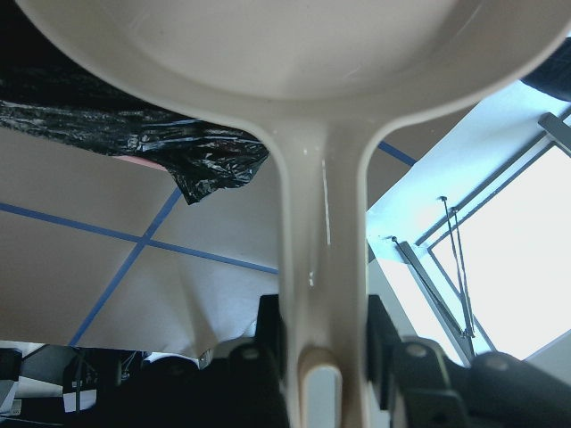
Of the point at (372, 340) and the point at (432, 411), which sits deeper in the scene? point at (372, 340)
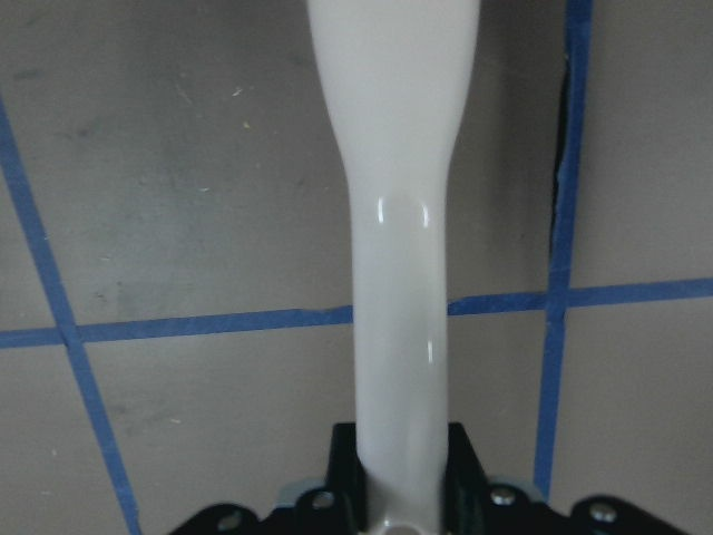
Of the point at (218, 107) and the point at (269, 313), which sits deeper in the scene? point at (269, 313)
